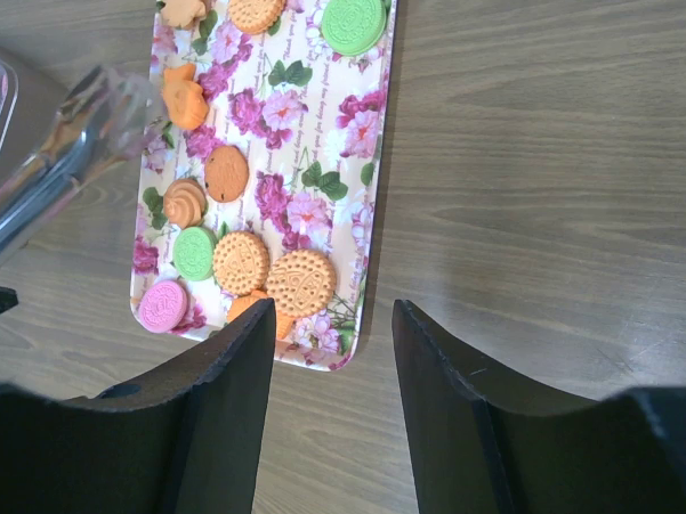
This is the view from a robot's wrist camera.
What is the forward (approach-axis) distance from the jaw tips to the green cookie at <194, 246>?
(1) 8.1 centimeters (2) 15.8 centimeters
(2)
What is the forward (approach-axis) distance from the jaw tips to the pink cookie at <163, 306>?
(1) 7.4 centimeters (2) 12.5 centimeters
(2)
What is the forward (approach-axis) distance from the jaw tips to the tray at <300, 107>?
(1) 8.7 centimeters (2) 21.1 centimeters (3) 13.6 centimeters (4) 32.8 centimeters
(2)
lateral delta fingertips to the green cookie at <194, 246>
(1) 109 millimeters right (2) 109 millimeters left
(2)
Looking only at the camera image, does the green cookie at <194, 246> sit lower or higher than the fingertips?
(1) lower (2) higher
(2)
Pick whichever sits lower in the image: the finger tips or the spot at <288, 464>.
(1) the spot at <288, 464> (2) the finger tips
(1)
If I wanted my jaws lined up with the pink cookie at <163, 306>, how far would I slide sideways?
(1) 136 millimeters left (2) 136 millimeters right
(1)
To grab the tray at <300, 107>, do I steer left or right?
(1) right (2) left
(2)
